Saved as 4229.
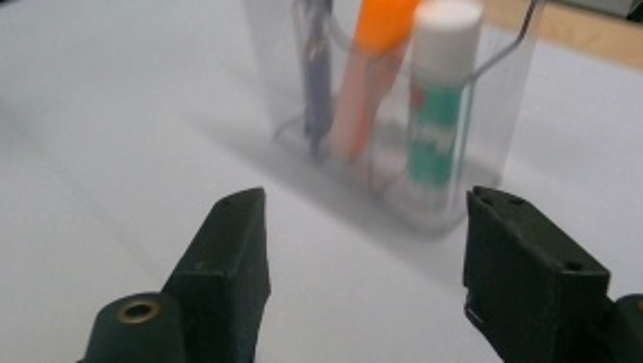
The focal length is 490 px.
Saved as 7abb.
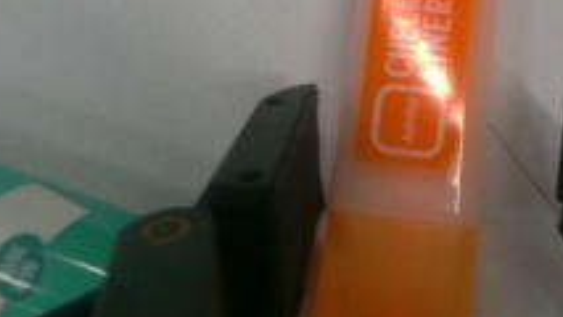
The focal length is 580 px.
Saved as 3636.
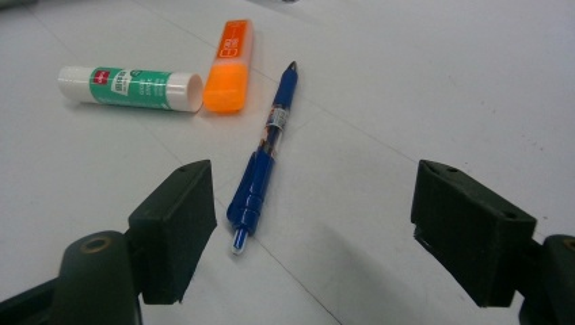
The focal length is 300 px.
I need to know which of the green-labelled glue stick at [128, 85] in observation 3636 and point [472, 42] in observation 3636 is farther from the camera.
point [472, 42] in observation 3636

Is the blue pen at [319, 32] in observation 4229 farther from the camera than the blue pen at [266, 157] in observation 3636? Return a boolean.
True

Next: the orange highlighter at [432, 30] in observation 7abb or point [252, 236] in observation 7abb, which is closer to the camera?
point [252, 236] in observation 7abb

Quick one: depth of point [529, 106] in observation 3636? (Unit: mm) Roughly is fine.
190

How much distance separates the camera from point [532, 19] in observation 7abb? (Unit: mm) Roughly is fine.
108

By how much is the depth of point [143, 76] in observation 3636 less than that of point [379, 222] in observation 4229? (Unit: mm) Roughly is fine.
51

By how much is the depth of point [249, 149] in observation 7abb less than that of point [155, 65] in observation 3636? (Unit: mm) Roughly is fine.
168

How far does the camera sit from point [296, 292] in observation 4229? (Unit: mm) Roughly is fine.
217

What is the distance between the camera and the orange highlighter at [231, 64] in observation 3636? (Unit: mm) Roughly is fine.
206

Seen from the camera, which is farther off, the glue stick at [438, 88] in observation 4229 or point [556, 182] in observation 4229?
point [556, 182] in observation 4229

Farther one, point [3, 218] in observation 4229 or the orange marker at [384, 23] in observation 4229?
point [3, 218] in observation 4229

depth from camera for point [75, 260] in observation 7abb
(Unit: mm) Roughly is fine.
97

